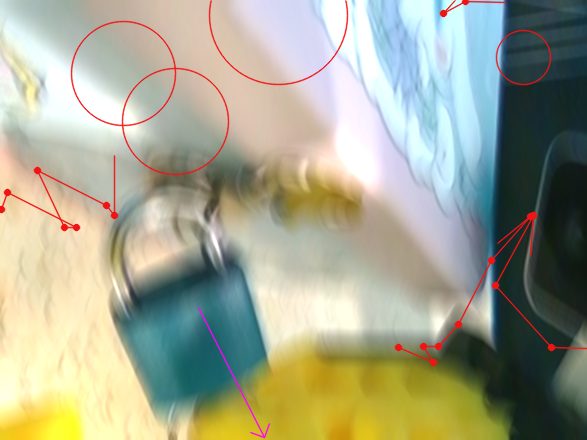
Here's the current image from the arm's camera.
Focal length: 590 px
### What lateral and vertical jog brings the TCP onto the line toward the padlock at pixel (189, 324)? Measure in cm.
Left: 0.5 cm, then up: 0.9 cm

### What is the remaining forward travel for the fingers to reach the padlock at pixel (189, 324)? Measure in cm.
1.6 cm

